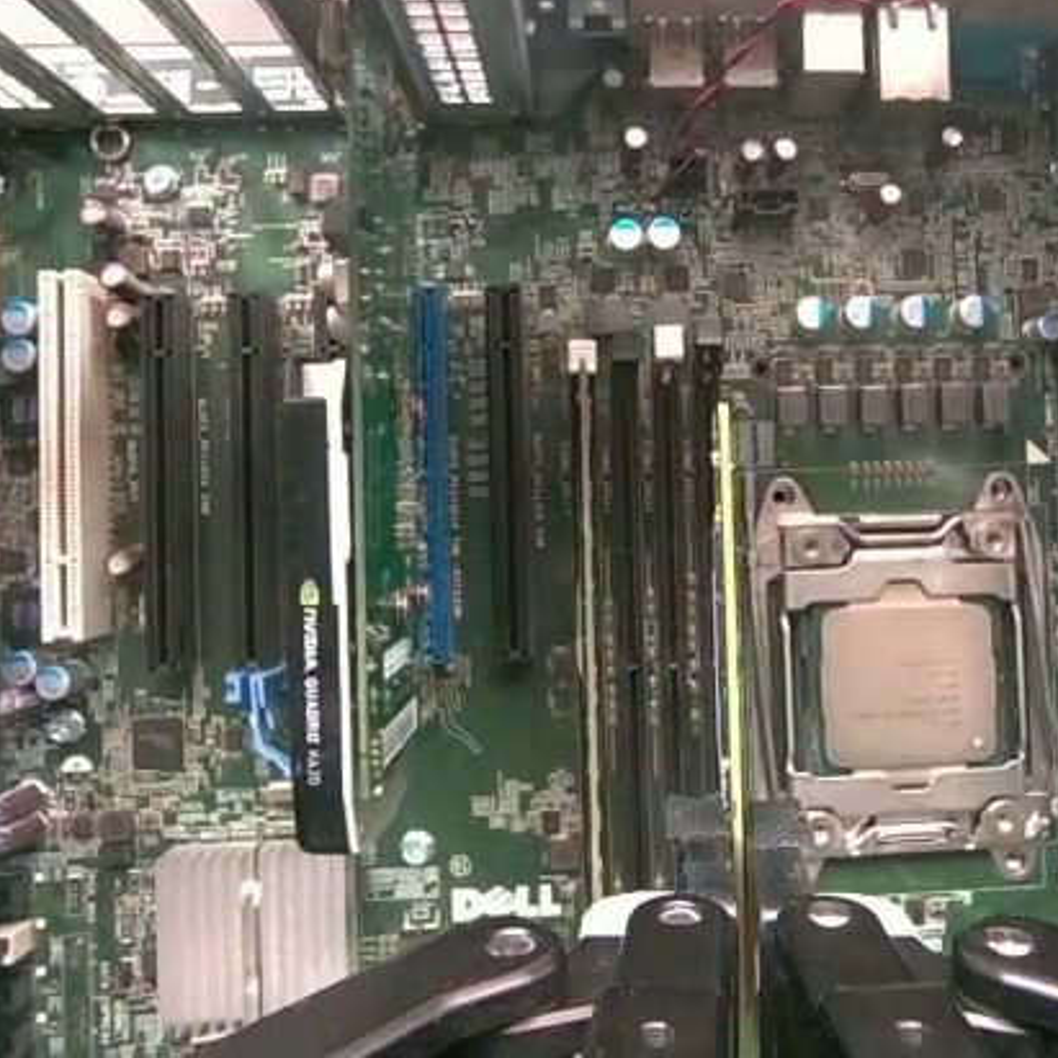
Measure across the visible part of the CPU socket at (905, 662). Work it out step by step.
Physical size ≈ 8.3 cm
Edges: (902, 515), (910, 852)
Size in pixels = sqrt((910 - 902)^2 + (852 - 515)^2) = 337 px
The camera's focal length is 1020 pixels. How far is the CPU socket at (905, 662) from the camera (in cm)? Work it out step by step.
Depth = focal length * physical size / size in pixels = 1020 * 8.3 / 337 = 25.1 cm
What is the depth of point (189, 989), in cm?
23.3
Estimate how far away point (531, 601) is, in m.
0.250
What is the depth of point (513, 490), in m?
0.250
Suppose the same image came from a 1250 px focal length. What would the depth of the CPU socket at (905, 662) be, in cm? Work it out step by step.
Depth = focal length * physical size / size in pixels = 1250 * 8.3 / 337 = 30.8 cm
